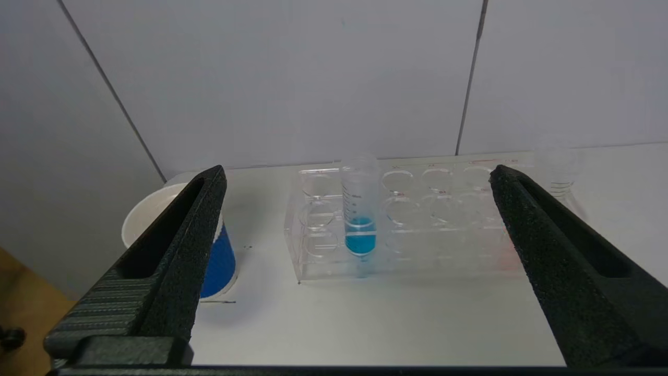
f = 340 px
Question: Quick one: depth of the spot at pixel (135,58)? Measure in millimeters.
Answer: It's roughly 371mm from the lens.

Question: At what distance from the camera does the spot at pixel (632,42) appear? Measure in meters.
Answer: About 0.345m from the camera.

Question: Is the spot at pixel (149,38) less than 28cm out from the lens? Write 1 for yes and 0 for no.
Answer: 0

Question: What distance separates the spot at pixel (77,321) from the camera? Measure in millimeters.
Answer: Looks like 63mm.

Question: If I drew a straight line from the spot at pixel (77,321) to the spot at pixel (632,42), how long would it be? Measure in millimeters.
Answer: Approximately 489mm.

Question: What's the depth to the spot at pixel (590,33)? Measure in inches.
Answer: 13.3in, roughly.

